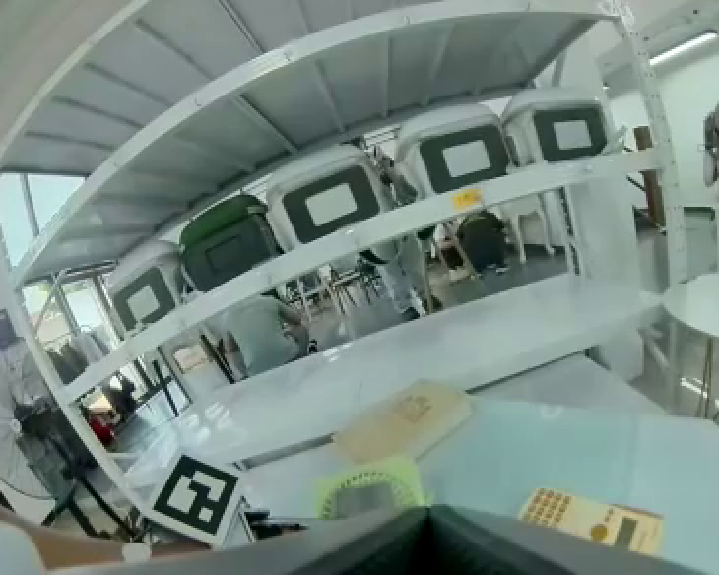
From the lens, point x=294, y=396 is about 0.930m away.
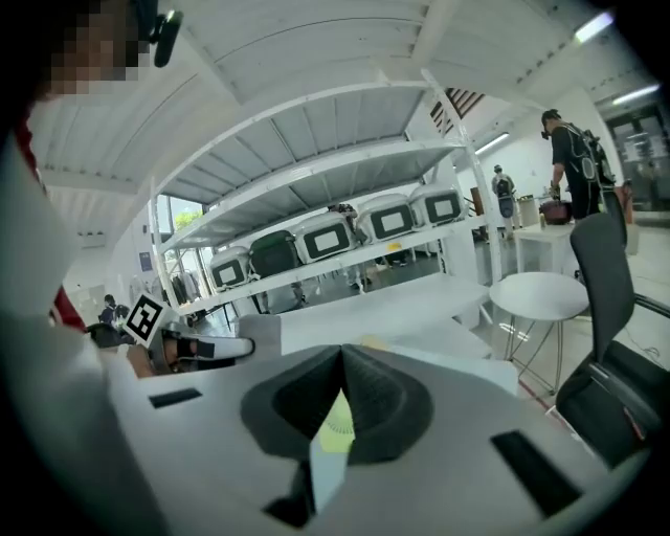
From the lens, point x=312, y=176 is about 0.639m away.
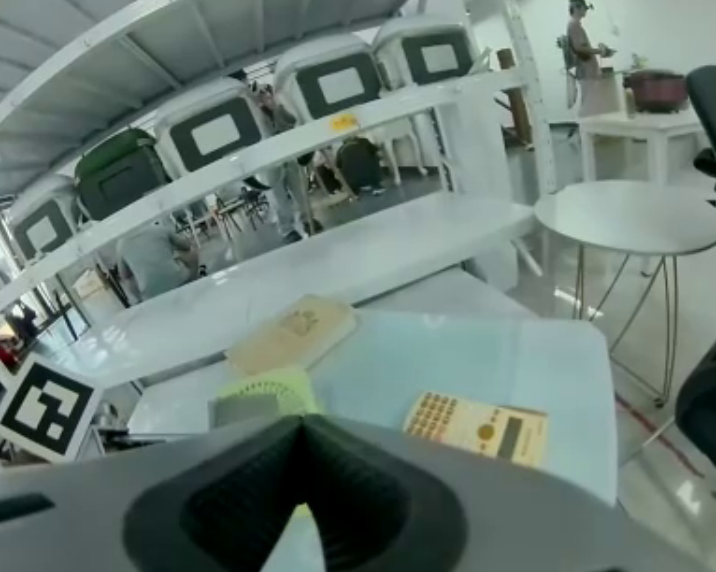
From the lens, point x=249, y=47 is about 0.819m away.
